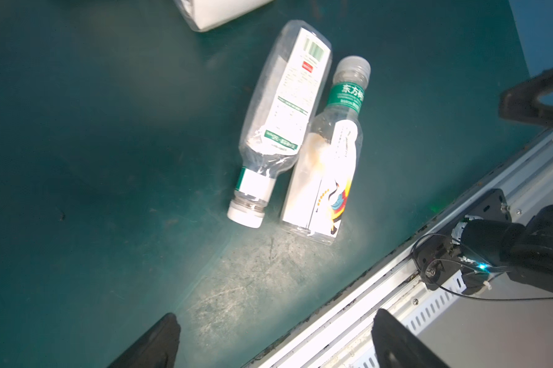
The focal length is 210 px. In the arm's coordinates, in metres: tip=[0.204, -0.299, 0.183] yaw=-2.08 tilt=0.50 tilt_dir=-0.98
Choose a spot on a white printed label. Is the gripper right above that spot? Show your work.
White printed label: at (325, 166)
Spot straight below the gripper: (238, 237)
Offset right in the picture ≈ 0.086 m
Offset up in the picture ≈ 0.079 m
Picture right, in the arm's axes = (cos(yaw), sin(yaw)) = (cos(-2.08), sin(-2.08)) = (-0.487, -0.873)
Picture up, in the arm's axes = (-sin(yaw), cos(yaw)) = (0.873, -0.487)
Move = offset right * picture right + offset up * picture up = 0.086 * (-0.487, -0.873) + 0.079 * (0.873, -0.487) = (0.027, -0.114) m
Goal = tip + move = (0.204, -0.299) + (0.027, -0.114) = (0.231, -0.413) m
Distance to move = sqrt(0.027^2 + (-0.114)^2) = 0.117 m
Lined up (within 0.02 m)? 0.117 >= 0.02, so no
